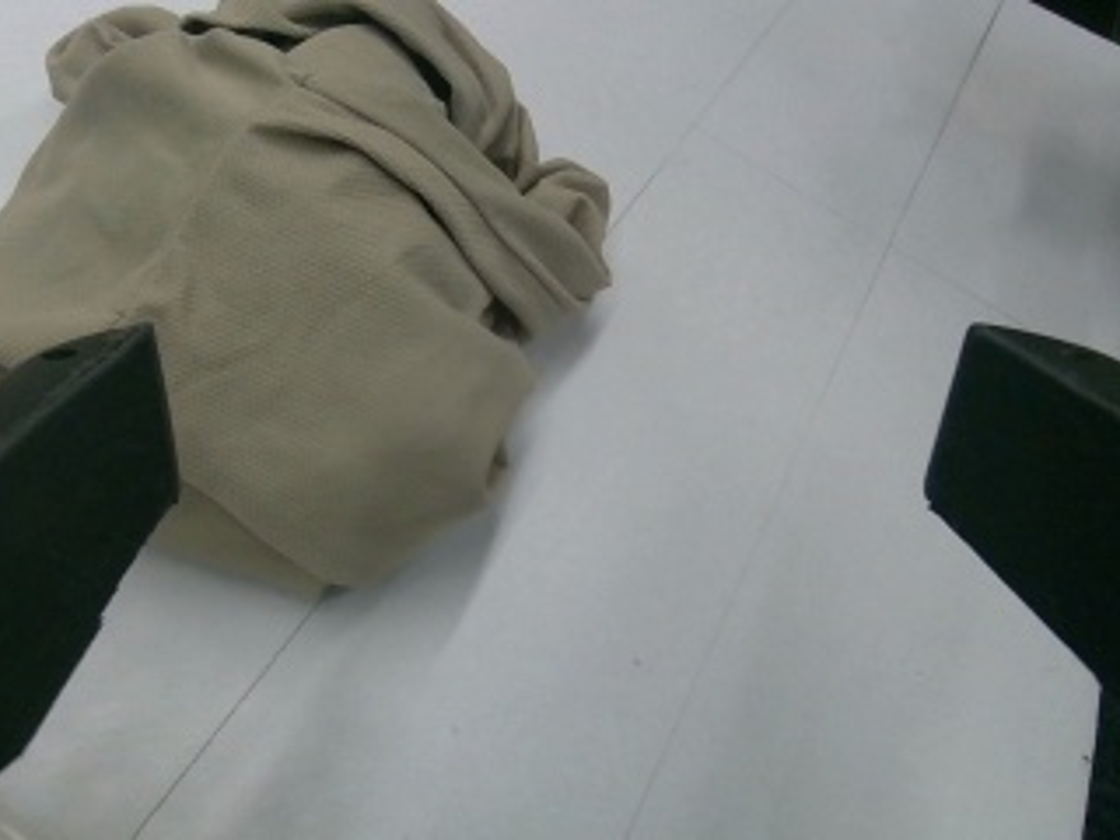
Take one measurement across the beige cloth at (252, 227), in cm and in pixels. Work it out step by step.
Real size ≈ 12.9 cm
Opposite edges: (60, 123), (531, 379)
Size in pixels = sqrt((531 - 60)^2 + (379 - 123)^2) = 536 px
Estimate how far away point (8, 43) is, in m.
0.259
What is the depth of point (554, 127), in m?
0.293
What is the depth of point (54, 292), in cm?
16.3
